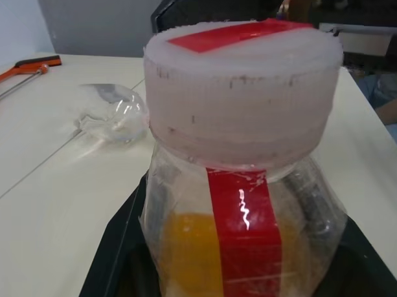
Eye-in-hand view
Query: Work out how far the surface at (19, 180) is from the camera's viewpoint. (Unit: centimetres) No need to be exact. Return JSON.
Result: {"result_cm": 27}
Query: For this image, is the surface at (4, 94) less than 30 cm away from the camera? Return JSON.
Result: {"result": false}
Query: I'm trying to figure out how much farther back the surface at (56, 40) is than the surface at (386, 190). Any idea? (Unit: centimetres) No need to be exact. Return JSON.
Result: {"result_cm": 55}
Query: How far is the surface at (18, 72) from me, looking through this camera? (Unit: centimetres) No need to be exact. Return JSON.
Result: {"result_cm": 57}
